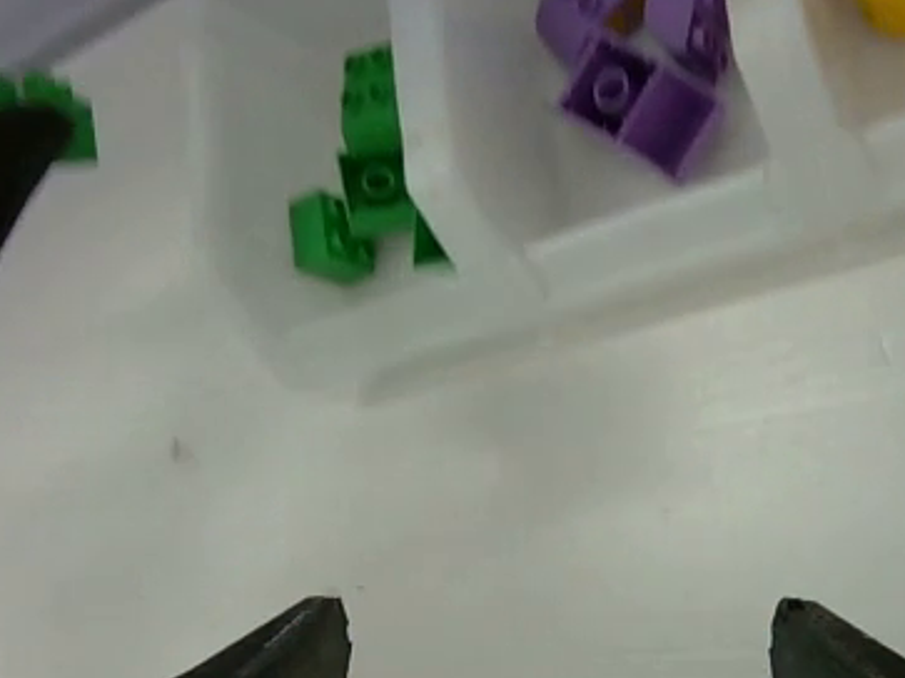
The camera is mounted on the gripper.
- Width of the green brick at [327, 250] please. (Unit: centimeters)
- 2.9 cm
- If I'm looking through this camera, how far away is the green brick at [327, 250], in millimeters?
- 421 mm
